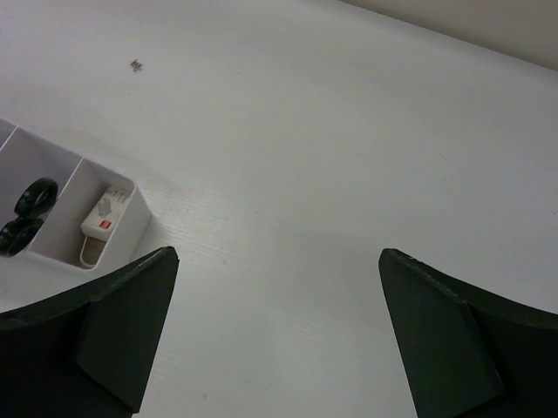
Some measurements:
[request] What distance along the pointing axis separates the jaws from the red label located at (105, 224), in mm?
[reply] about 115 millimeters
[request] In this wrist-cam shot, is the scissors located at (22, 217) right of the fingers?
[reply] no
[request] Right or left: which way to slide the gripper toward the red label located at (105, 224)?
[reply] left
